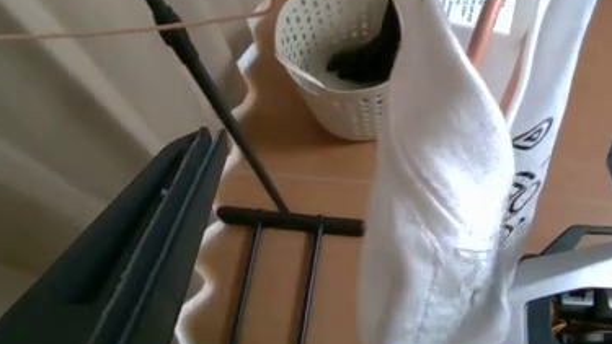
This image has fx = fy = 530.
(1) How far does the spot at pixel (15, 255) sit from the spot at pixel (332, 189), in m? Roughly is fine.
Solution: 0.79m
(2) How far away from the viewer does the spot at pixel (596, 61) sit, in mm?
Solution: 1462mm
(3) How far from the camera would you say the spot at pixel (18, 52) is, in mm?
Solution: 760mm
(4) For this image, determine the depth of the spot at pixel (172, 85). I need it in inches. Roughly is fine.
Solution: 47in
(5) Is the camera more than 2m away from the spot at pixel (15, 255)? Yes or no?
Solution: No
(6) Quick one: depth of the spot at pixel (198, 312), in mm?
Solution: 1400mm
